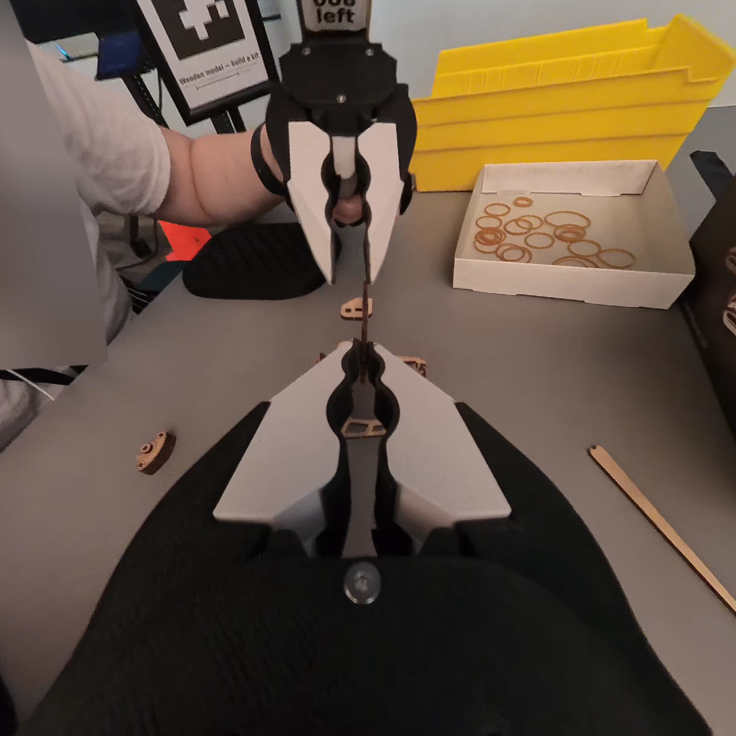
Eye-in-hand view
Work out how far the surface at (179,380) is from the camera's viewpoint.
Measured from the camera, the surface at (179,380) is 284 mm away.
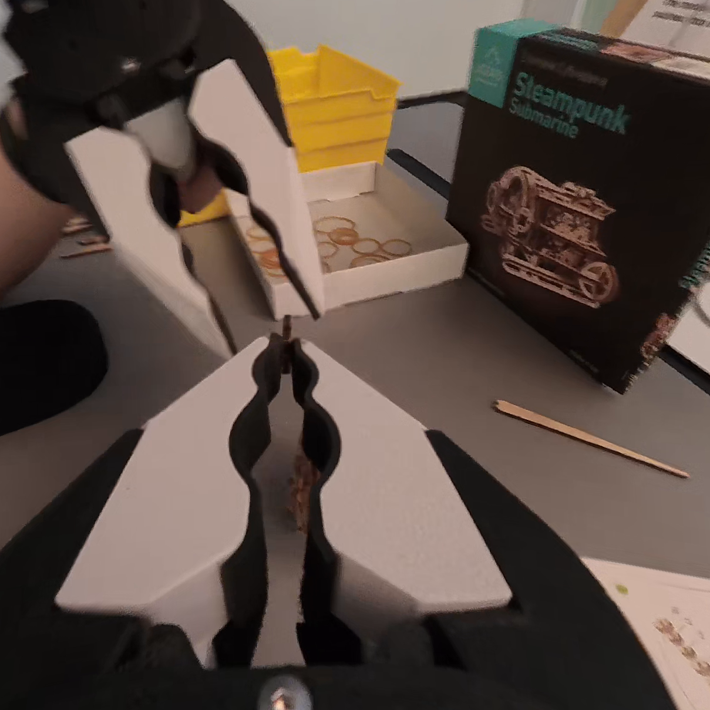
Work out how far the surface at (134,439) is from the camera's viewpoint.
Measured from the camera, the surface at (134,439) is 86 mm away.
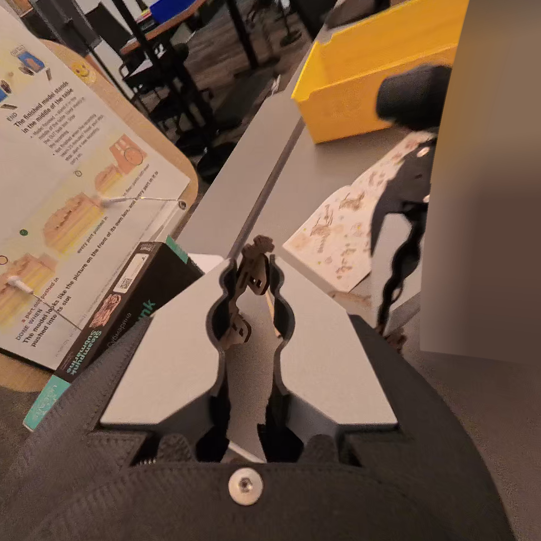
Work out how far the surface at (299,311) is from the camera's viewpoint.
Measured from the camera, the surface at (299,311) is 96 mm away.
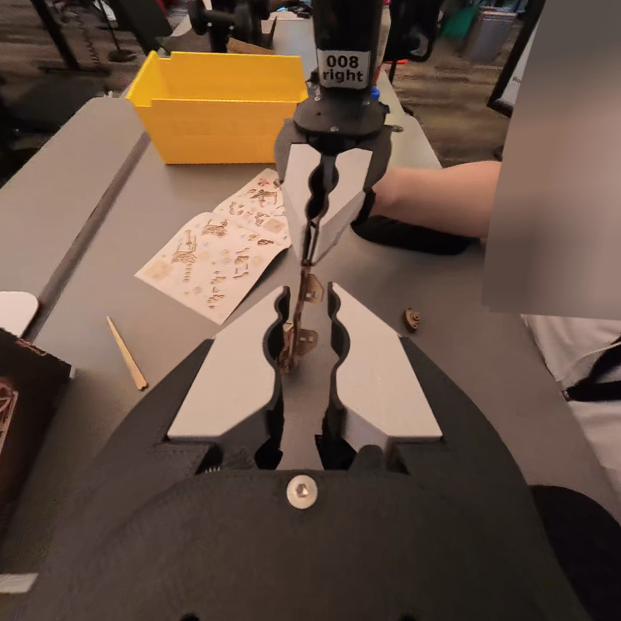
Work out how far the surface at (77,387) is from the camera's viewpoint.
Measured from the camera, the surface at (77,387) is 259 mm away.
